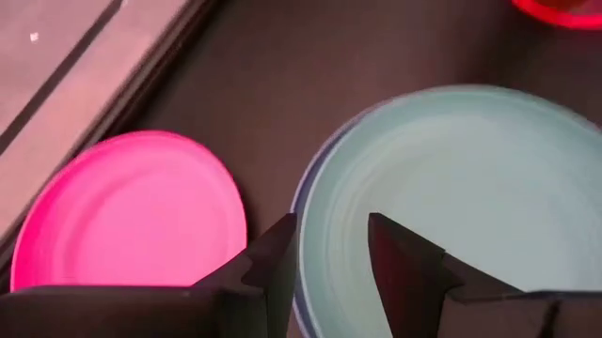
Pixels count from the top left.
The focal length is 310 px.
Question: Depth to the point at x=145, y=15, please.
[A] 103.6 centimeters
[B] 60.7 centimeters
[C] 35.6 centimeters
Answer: [C]

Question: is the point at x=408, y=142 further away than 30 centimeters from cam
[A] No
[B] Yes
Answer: [A]

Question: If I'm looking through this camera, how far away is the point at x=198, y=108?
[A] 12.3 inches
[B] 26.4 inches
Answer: [A]

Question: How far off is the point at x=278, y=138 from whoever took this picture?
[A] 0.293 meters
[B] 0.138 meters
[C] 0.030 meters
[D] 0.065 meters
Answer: [A]

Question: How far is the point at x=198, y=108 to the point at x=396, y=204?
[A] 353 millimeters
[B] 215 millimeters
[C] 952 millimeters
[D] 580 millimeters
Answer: [B]

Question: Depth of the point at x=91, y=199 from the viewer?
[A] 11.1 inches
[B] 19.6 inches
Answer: [A]

